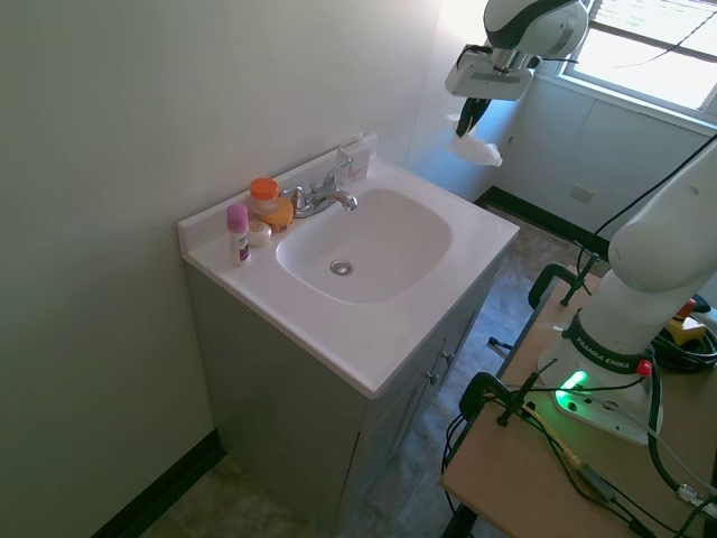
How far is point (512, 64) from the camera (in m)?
0.867
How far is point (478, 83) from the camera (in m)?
0.903
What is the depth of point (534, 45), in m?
0.749
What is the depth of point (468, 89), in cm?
90.4
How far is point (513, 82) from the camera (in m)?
0.941
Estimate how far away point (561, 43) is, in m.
0.754
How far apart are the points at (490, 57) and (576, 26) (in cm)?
16.7
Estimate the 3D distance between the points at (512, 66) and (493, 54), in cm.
4.5
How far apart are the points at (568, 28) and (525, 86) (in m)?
0.219
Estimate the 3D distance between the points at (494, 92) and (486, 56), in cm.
8.5
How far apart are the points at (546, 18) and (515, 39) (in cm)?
5.4
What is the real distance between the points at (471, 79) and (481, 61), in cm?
3.7
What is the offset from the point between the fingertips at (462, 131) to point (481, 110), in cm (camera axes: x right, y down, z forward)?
3.1, -3.3, -4.5
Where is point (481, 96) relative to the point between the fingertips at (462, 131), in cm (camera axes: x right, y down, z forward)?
2.3, -5.1, -7.3
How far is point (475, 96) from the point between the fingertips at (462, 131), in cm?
9.5
